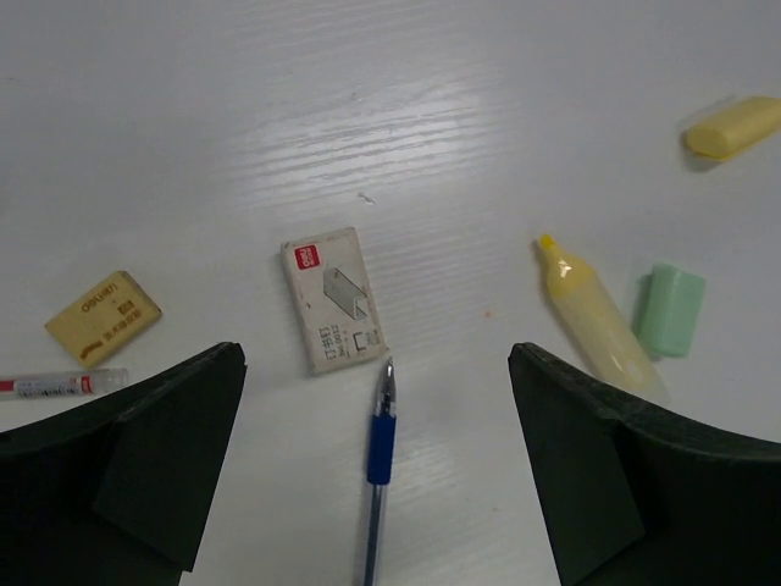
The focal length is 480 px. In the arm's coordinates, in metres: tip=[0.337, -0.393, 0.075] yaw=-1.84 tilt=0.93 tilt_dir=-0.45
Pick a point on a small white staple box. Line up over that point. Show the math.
Small white staple box: at (323, 265)
Where the gripper would land: (354, 342)
Offset right in the image ≈ -0.012 m
Offset up in the image ≈ 0.030 m
Image right, in the arm's axes = (cos(yaw), sin(yaw)) = (cos(-1.84), sin(-1.84)) = (-0.266, -0.964)
Image up, in the arm's axes = (-sin(yaw), cos(yaw)) = (0.964, -0.266)
Move = offset right × image right + offset up × image up = -0.012 × (-0.266, -0.964) + 0.030 × (0.964, -0.266) = (0.032, 0.004) m
Goal = tip + move = (0.337, -0.393) + (0.032, 0.004) = (0.369, -0.389) m
Length of the move = √(0.032² + 0.004²) = 0.032 m
Lined up before moving (within 0.02 m)? 0.032 ≥ 0.02, so no
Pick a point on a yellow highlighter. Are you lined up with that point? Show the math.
Yellow highlighter: at (598, 326)
Where the gripper would land: (354, 342)
Offset right in the image ≈ 0.113 m
Offset up in the image ≈ 0.004 m
Image right, in the arm's axes = (cos(yaw), sin(yaw)) = (cos(-1.84), sin(-1.84)) = (-0.266, -0.964)
Image up, in the arm's axes = (-sin(yaw), cos(yaw)) = (0.964, -0.266)
Move = offset right × image right + offset up × image up = 0.113 × (-0.266, -0.964) + 0.004 × (0.964, -0.266) = (-0.026, -0.110) m
Goal = tip + move = (0.337, -0.393) + (-0.026, -0.110) = (0.311, -0.503) m
Length of the move = √((-0.026)² + (-0.110)²) = 0.113 m
Lined up (within 0.02 m)? 0.113 ≥ 0.02, so no
